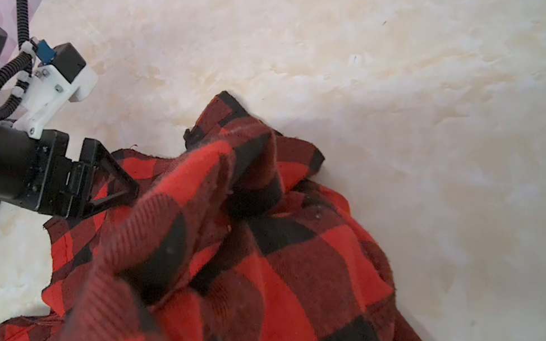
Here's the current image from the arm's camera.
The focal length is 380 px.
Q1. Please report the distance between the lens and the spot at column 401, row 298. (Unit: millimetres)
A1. 313 millimetres

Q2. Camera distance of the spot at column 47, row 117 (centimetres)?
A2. 29.9 centimetres

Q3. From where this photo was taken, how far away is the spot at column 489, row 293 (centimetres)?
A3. 30.2 centimetres

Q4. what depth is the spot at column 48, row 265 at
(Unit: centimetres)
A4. 41.2 centimetres

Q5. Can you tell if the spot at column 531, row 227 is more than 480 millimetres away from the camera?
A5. nope

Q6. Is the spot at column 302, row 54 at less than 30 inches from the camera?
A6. yep

